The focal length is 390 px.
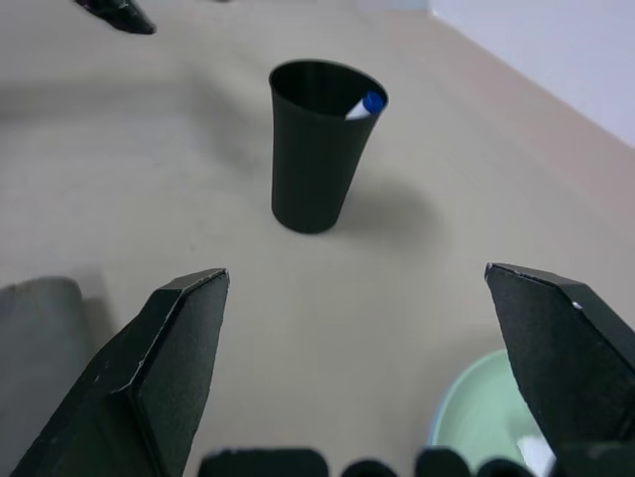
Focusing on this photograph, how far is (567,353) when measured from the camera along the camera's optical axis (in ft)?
0.24

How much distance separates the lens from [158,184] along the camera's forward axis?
31.5cm

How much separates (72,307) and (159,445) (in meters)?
0.19

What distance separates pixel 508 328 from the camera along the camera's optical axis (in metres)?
0.09

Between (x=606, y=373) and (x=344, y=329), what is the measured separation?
0.19m

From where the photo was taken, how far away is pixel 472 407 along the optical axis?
213 millimetres

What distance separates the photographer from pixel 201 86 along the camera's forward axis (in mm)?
427

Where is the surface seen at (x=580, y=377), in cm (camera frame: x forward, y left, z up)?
(6.9, -4.8, -2.5)

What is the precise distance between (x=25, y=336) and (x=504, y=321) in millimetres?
227

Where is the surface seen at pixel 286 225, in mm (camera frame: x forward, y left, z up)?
(304, 20, 11)

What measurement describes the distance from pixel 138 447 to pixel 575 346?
3.05 inches

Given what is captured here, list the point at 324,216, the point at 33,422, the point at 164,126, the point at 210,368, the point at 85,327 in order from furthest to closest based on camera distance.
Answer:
1. the point at 164,126
2. the point at 324,216
3. the point at 85,327
4. the point at 33,422
5. the point at 210,368

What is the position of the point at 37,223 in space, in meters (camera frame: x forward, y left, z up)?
(0.270, 0.192, 0.011)

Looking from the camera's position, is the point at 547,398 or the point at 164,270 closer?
the point at 547,398

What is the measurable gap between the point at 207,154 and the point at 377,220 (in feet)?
0.53

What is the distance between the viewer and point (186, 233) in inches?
11.26

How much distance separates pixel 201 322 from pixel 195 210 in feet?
0.76

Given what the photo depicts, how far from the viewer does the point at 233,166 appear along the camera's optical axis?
0.35 metres

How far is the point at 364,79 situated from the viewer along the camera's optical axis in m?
0.27

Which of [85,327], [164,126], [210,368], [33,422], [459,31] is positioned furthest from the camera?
[459,31]

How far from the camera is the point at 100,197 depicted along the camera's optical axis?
29.6 cm

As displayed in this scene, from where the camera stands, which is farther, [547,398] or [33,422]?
[33,422]
